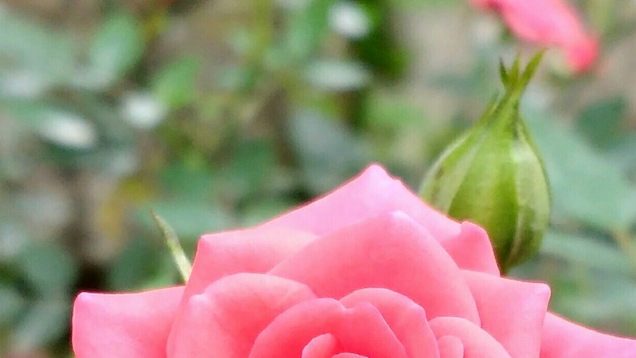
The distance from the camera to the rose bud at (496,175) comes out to 13.7 cm.
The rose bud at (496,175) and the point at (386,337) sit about 3.7 cm from each other.
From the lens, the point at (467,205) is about 14.0 cm away.
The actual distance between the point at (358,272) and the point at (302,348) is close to 1.1 cm.
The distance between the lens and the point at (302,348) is 11.5 cm.
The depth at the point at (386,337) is 11.3 cm.
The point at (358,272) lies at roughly 11.6 cm from the camera.
